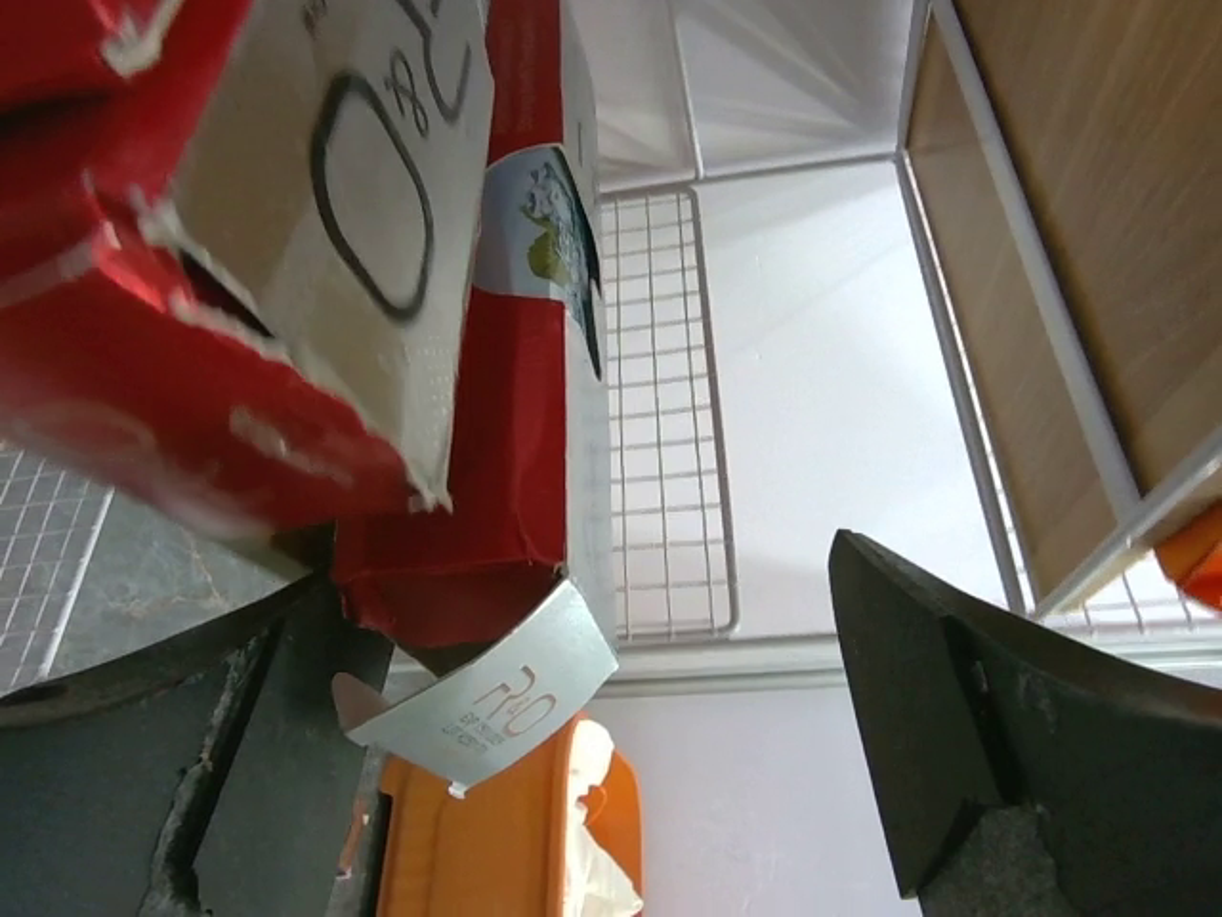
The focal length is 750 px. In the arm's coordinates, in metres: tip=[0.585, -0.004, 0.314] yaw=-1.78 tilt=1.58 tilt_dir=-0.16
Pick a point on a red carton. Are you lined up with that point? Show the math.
Red carton: at (520, 344)
Going straight down, the gripper lands at: (613, 555)
Offset right in the image ≈ -0.051 m
Offset up in the image ≈ 0.005 m
Image right, in the arm's axes = (cos(yaw), sin(yaw)) = (cos(-1.78), sin(-1.78)) = (-0.208, -0.978)
Image up, in the arm's axes = (-sin(yaw), cos(yaw)) = (0.978, -0.208)
Move = offset right × image right + offset up × image up = -0.051 × (-0.208, -0.978) + 0.005 × (0.978, -0.208) = (0.015, 0.049) m
New position = tip + move = (0.585, -0.004) + (0.015, 0.049) = (0.600, 0.045) m
Length of the move = √(0.015² + 0.049²) = 0.051 m
Lined up (within 0.02 m)? 0.051 ≥ 0.02, so no
